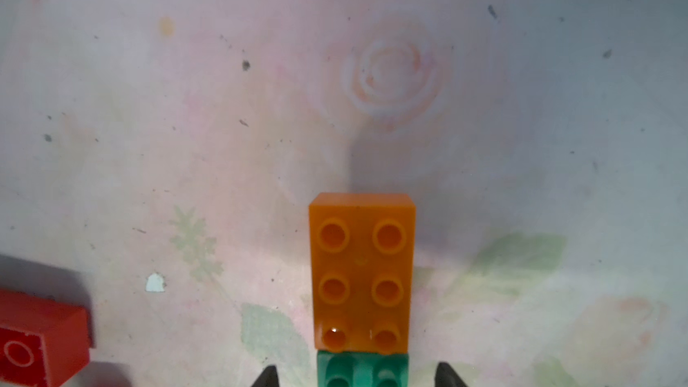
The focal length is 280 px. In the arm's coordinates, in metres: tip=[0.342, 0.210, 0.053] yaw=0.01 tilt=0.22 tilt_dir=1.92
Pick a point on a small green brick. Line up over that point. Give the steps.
Small green brick: pixel (364, 380)
Where the gripper would land: (351, 376)
Offset right in the picture ≈ 0.004 m
Offset up in the picture ≈ -0.001 m
Picture right, in the arm's axes = (cos(yaw), sin(yaw)) = (cos(0.01), sin(0.01)) = (1.000, 0.010)
Picture up, in the arm's axes = (-sin(yaw), cos(yaw)) = (-0.010, 1.000)
Move = offset right · picture right + offset up · picture up = 0.004 · (1.000, 0.010) + (-0.001) · (-0.010, 1.000) = (0.004, -0.001) m
Goal = tip + move = (0.342, 0.210) + (0.004, -0.001) = (0.346, 0.209) m
Distance to move = √(0.004² + (-0.001)²) = 0.004 m
Lined up to begin with (within 0.02 m)? 0.004 < 0.02, so yes
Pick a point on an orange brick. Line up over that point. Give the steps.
Orange brick: pixel (361, 225)
Where the gripper would land: (351, 376)
Offset right in the picture ≈ 0.002 m
Offset up in the picture ≈ 0.050 m
Picture right, in the arm's axes = (cos(yaw), sin(yaw)) = (cos(0.01), sin(0.01)) = (1.000, 0.010)
Picture up, in the arm's axes = (-sin(yaw), cos(yaw)) = (-0.010, 1.000)
Move = offset right · picture right + offset up · picture up = 0.002 · (1.000, 0.010) + 0.050 · (-0.010, 1.000) = (0.002, 0.050) m
Goal = tip + move = (0.342, 0.210) + (0.002, 0.050) = (0.344, 0.260) m
Distance to move = √(0.002² + 0.050²) = 0.050 m
Lined up to begin with (within 0.02 m)? 0.050 ≥ 0.02, so no
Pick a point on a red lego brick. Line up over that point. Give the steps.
Red lego brick: pixel (23, 323)
Where the gripper would land: (351, 376)
Offset right in the picture ≈ -0.151 m
Offset up in the picture ≈ -0.001 m
Picture right, in the arm's axes = (cos(yaw), sin(yaw)) = (cos(0.01), sin(0.01)) = (1.000, 0.010)
Picture up, in the arm's axes = (-sin(yaw), cos(yaw)) = (-0.010, 1.000)
Move = offset right · picture right + offset up · picture up = -0.151 · (1.000, 0.010) + (-0.001) · (-0.010, 1.000) = (-0.151, -0.003) m
Goal = tip + move = (0.342, 0.210) + (-0.151, -0.003) = (0.191, 0.207) m
Distance to move = √((-0.151)² + (-0.003)²) = 0.151 m
Lined up to begin with (within 0.02 m)? 0.151 ≥ 0.02, so no
